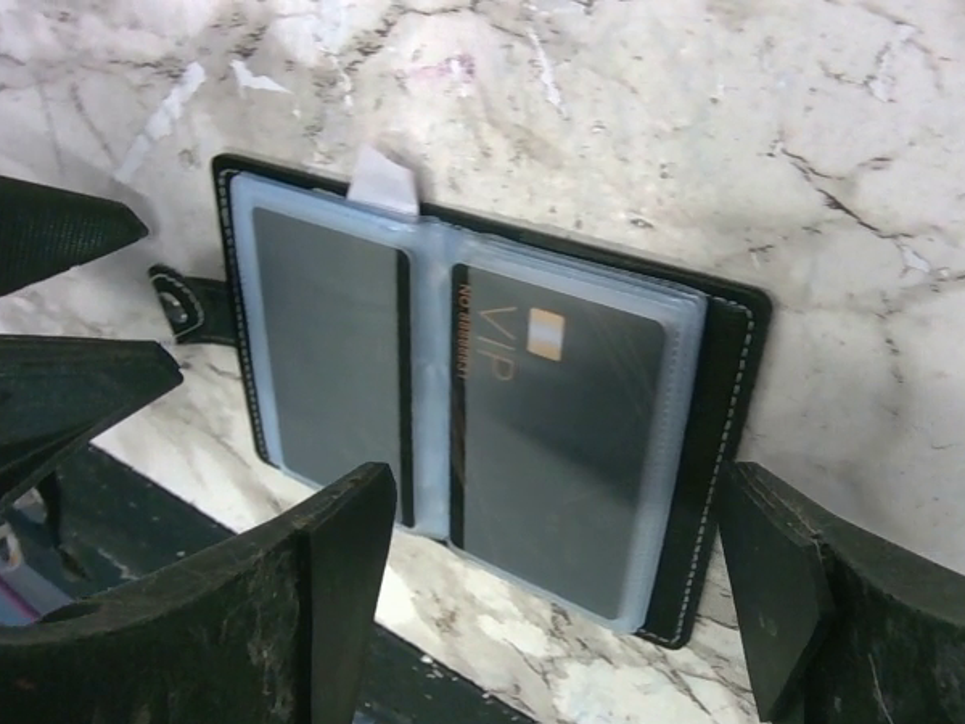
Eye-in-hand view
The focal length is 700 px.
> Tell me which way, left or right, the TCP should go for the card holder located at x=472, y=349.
Left, judging by the image.
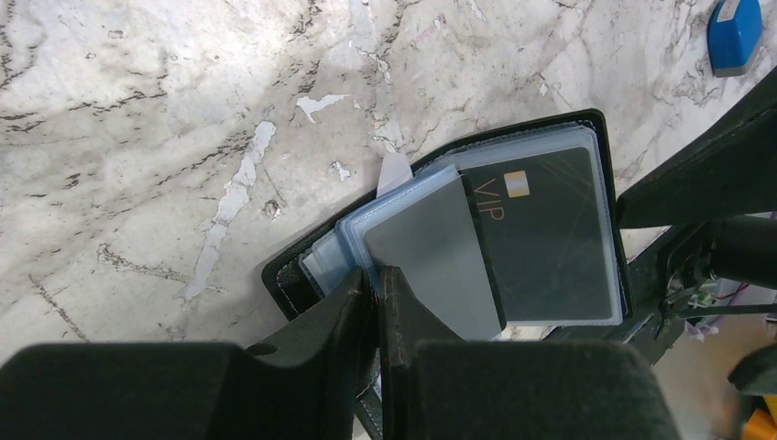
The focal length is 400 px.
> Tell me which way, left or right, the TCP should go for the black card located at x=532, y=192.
Right, judging by the image.
